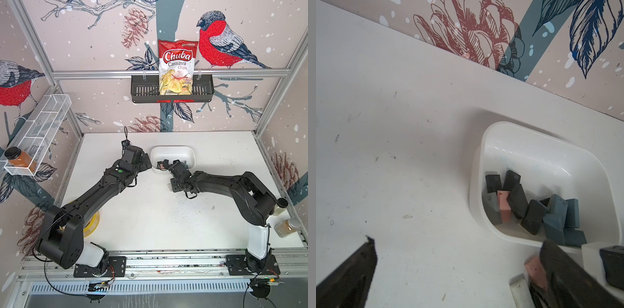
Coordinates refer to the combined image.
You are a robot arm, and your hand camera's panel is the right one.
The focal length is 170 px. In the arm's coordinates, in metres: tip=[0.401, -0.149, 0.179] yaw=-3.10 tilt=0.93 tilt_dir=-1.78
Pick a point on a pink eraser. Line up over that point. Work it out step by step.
Pink eraser: at (534, 269)
Going straight down, the gripper lands at: (418, 239)
Offset right in the picture ≈ 0.177 m
Offset up in the picture ≈ -0.040 m
Picture right, in the arm's axes = (cos(yaw), sin(yaw)) = (cos(-3.10), sin(-3.10)) = (-0.999, -0.042)
Picture up, in the arm's axes = (-sin(yaw), cos(yaw)) = (0.042, -0.999)
Move = offset right × picture right + offset up × picture up = 0.177 × (-0.999, -0.042) + (-0.040) × (0.042, -0.999) = (-0.179, 0.033) m
Goal = tip + move = (0.401, -0.149) + (-0.179, 0.033) = (0.222, -0.116) m
Distance to move = √((-0.179)² + 0.033²) = 0.182 m
Lined up to begin with (within 0.02 m)? 0.182 ≥ 0.02, so no
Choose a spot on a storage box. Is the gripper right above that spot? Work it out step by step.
Storage box: at (504, 128)
Going straight down, the gripper lands at: (418, 239)
Offset right in the picture ≈ 0.117 m
Offset up in the picture ≈ 0.153 m
Picture right, in the arm's axes = (cos(yaw), sin(yaw)) = (cos(-3.10), sin(-3.10)) = (-0.999, -0.042)
Picture up, in the arm's axes = (-sin(yaw), cos(yaw)) = (0.042, -0.999)
Move = offset right × picture right + offset up × picture up = 0.117 × (-0.999, -0.042) + 0.153 × (0.042, -0.999) = (-0.110, -0.158) m
Goal = tip + move = (0.401, -0.149) + (-0.110, -0.158) = (0.291, -0.307) m
Distance to move = √((-0.110)² + (-0.158)²) = 0.193 m
Lined up (within 0.02 m)? 0.193 ≥ 0.02, so no
